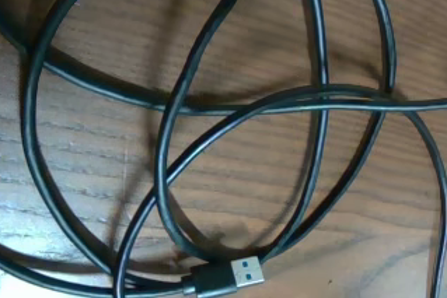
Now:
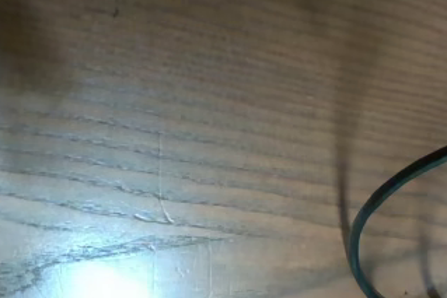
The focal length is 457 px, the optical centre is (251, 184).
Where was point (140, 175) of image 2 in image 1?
[105, 180]
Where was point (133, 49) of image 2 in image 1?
[102, 56]
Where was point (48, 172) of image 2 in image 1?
[10, 179]
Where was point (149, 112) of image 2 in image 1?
[115, 118]
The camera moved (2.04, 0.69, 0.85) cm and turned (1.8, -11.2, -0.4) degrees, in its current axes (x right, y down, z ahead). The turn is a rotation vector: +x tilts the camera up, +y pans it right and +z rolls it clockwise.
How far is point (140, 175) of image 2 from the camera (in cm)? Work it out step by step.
Match in image 1: (105, 180)
Lens distortion: small
Corrected for the turn = (105, 180) rotated by (-1.8, 11.2, 0.4) degrees = (199, 194)
Shift in x = 199 - 140 = 59 px
Pixels from centre = 199 - 251 = -52 px
Depth = (focal length * move right - pixels from centre * move ahead) / shift = (457 * 2.04 - (-52) * 0.85) / 59 = (932.28 - (-44.2)) / 59 = 976.48 / 59 = 16.6 cm
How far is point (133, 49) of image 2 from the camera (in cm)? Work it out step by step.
Match in image 1: (102, 56)
Lens distortion: small
Corrected for the turn = (102, 56) rotated by (-1.8, 11.2, 0.4) degrees = (198, 76)
Shift in x = 198 - 133 = 65 px
Pixels from centre = 198 - 251 = -53 px
Depth = (focal length * move right - pixels from centre * move ahead) / shift = (457 * 2.04 - (-53) * 0.85) / 65 = (932.28 - (-45.05)) / 65 = 977.33 / 65 = 15.0 cm
